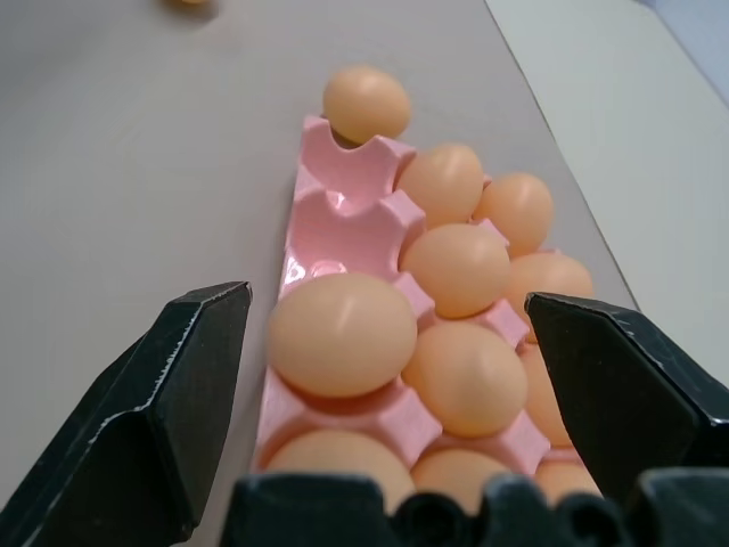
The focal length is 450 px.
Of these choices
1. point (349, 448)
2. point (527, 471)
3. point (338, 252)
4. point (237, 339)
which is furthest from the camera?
point (338, 252)

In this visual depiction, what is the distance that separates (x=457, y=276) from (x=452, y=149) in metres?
0.072

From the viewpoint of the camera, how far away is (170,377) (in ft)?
0.200

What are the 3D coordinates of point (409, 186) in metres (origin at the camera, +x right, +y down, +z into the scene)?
(0.024, -0.040, 0.206)

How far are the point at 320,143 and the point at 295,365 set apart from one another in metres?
0.125

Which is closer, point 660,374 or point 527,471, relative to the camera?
point 660,374

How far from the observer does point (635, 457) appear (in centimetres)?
6.7

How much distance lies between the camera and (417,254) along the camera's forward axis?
0.595ft

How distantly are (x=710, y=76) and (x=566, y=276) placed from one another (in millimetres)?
600

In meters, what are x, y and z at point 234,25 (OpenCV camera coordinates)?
(-0.075, -0.149, 0.269)

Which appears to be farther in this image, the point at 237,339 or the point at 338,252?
the point at 338,252

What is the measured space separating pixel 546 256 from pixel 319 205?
10.4 cm

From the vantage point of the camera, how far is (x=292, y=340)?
0.133m

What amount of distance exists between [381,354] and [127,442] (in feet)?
0.291

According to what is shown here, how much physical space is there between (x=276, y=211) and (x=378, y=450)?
4.92 inches

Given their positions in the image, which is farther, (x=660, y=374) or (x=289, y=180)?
(x=289, y=180)

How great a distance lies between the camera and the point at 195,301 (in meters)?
0.075

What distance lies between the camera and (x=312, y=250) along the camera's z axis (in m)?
0.189

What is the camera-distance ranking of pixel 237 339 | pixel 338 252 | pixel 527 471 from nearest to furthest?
pixel 237 339 → pixel 527 471 → pixel 338 252

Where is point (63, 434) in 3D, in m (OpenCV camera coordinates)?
(-0.036, 0.020, 0.055)

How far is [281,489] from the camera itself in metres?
0.048

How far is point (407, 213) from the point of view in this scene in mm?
197

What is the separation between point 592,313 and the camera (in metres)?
0.076
